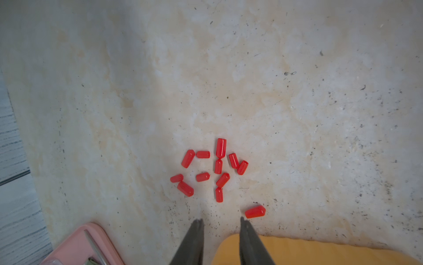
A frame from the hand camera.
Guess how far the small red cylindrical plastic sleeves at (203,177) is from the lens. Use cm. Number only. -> 19.0
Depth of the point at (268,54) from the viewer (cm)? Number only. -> 16.5
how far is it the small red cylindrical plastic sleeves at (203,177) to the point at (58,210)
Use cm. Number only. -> 30.4
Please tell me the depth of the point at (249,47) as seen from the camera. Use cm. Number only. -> 16.9
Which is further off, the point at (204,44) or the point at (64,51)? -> point at (64,51)
